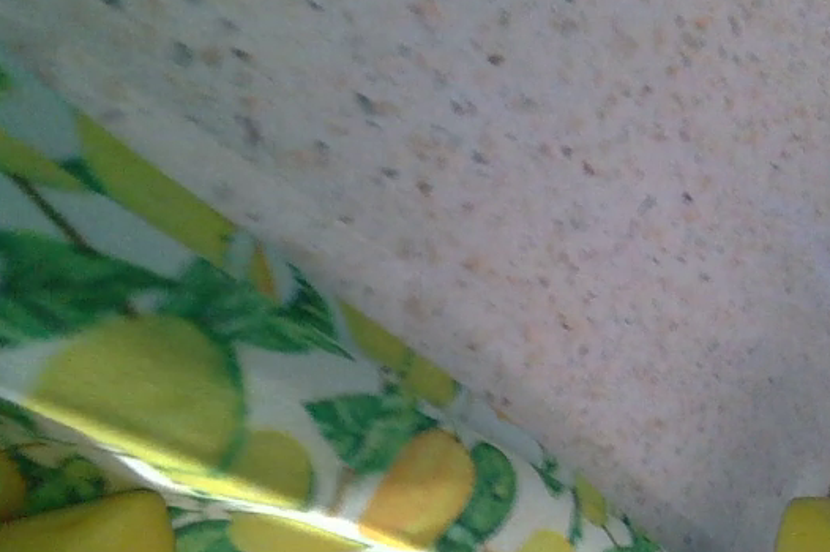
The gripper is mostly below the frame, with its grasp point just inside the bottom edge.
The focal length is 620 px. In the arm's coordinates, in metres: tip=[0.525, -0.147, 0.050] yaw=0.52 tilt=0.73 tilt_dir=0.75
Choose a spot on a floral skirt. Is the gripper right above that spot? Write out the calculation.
Floral skirt: pixel (322, 525)
Spot straight below the gripper: (434, 501)
Gap right in the image ≈ -0.019 m
Gap up in the image ≈ 0.003 m
Image right, in the arm's axes = (cos(yaw), sin(yaw)) = (cos(0.52), sin(0.52)) = (0.868, 0.497)
Image up, in the arm's axes = (-sin(yaw), cos(yaw)) = (-0.497, 0.868)
Move = gap right · image right + gap up · image up = -0.019 · (0.868, 0.497) + 0.003 · (-0.497, 0.868) = (-0.018, -0.007) m
Target = tip + move = (0.525, -0.147) + (-0.018, -0.007) = (0.507, -0.154) m
Length of the move = √((-0.018)² + (-0.007)²) = 0.019 m
Lined up (within 0.02 m)? 0.019 < 0.02, so yes
